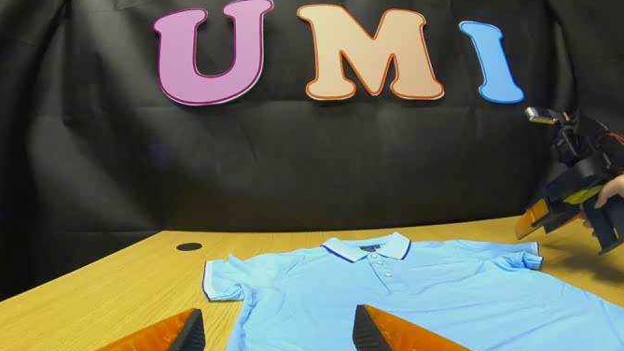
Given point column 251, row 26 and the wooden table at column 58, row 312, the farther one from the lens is point column 251, row 26.
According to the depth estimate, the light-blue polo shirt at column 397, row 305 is 28.8 cm from the camera.
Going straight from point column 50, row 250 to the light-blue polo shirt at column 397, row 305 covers 86.0 cm.
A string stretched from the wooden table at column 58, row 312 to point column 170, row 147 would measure 50.7 cm.
